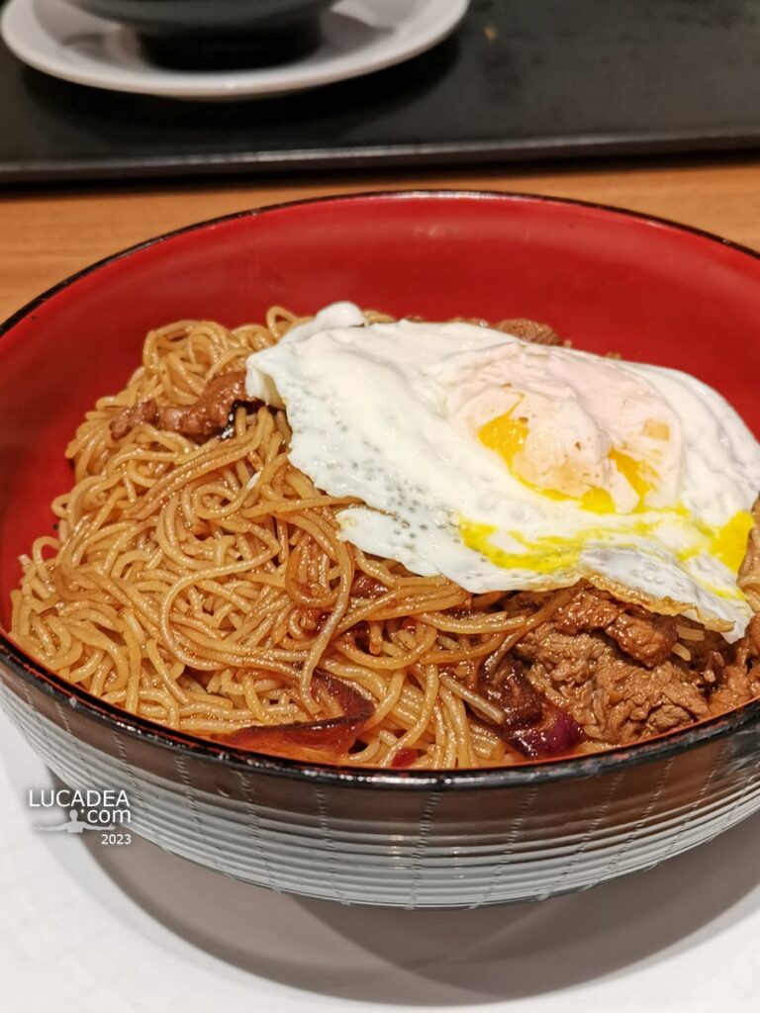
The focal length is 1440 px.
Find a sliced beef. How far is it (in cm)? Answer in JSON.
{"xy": [610, 685], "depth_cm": 31.3}
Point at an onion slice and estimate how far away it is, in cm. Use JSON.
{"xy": [312, 731], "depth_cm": 29.3}
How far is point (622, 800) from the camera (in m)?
0.254
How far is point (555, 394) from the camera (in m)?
0.330
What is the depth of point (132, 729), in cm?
25.3
